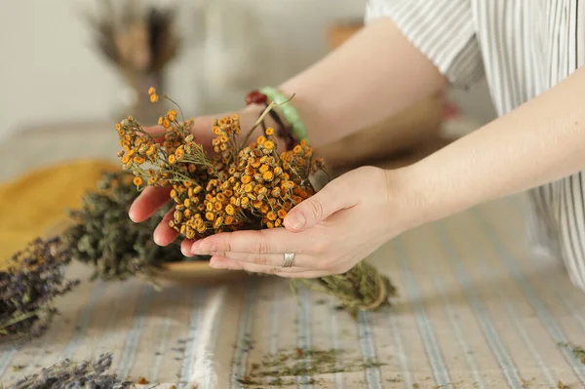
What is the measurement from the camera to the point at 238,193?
2.17 feet

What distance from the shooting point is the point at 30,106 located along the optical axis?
2.19 metres

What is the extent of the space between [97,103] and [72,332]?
1505 millimetres

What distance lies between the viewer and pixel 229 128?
2.30 ft

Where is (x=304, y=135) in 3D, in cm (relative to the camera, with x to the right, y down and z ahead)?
(2, -8, 85)

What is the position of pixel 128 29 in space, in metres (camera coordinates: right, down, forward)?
(-0.50, -0.50, 1.85)

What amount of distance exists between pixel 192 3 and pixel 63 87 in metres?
0.55

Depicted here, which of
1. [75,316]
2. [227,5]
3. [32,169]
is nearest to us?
[75,316]

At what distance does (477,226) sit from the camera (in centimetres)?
115

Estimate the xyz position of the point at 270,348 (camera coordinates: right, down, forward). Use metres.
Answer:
(-0.03, 0.20, 0.80)

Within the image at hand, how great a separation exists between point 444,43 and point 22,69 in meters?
1.72

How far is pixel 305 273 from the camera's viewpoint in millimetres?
738

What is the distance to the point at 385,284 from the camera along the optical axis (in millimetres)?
878

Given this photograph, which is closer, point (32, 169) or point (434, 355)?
point (434, 355)

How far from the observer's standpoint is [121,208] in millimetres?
931

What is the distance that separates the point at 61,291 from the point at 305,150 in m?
0.41

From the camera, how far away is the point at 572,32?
768 millimetres

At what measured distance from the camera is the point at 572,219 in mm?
822

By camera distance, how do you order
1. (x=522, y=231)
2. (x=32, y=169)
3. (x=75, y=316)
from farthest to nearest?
(x=32, y=169) → (x=522, y=231) → (x=75, y=316)

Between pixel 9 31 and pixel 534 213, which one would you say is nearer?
pixel 534 213

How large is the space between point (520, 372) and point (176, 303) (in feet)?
1.58

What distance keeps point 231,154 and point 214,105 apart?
4.27 ft
